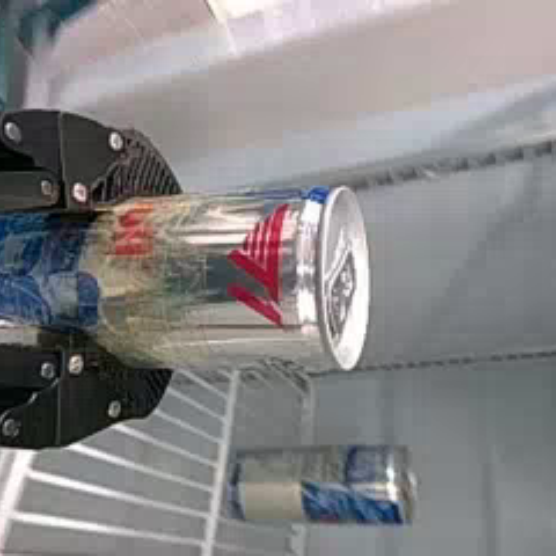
the can at 313,483 width across - 1.9 in.
lens-to-can at 313,483 distance - 13.5 in.
the can at 313,483 size along longest axis - 5.3 in.
